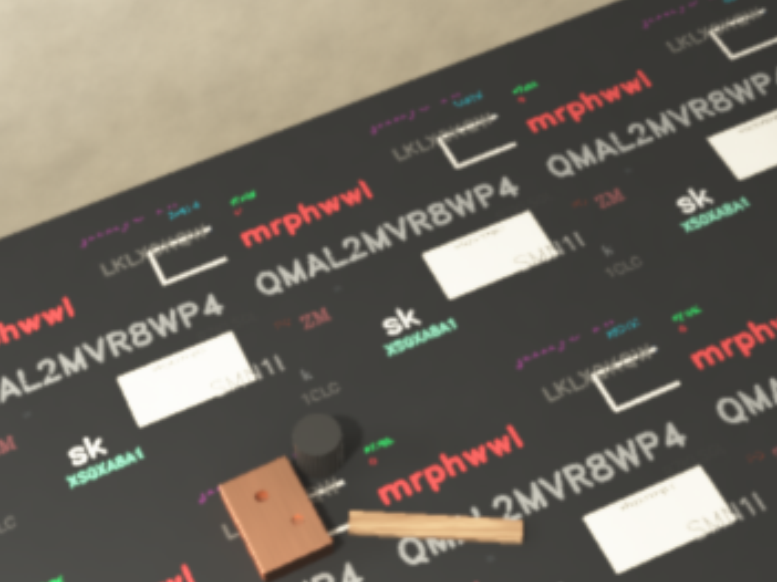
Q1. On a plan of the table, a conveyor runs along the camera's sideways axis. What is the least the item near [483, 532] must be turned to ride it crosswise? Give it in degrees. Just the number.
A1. 84

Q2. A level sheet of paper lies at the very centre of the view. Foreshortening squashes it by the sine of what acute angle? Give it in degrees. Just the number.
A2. 55

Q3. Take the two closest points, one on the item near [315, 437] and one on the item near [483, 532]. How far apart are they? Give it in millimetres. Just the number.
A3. 27

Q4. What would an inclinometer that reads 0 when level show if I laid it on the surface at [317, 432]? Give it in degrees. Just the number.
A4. 0

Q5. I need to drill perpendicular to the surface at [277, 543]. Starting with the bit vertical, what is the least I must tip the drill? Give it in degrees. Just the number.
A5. 0

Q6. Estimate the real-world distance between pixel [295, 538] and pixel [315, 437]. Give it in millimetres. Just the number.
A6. 59

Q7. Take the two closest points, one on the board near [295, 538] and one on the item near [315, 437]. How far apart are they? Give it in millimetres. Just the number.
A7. 5

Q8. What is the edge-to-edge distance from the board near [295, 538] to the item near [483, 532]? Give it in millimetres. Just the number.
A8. 12

